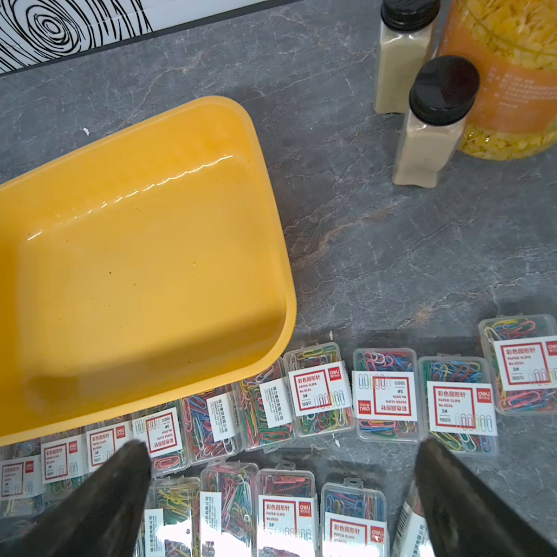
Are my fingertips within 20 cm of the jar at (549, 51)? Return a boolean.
false
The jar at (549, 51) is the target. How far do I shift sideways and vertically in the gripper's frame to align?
right: 16.1 cm, up: 11.8 cm
